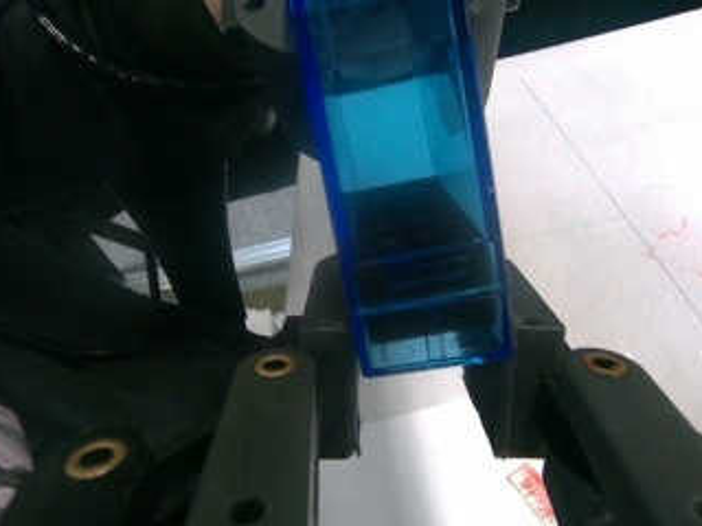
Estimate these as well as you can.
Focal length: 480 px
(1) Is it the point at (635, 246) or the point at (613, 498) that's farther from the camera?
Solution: the point at (635, 246)
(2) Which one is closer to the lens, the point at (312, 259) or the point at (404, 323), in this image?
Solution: the point at (404, 323)
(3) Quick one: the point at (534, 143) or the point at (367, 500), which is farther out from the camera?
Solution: the point at (534, 143)
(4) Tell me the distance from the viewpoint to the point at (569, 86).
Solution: around 36.9 centimetres
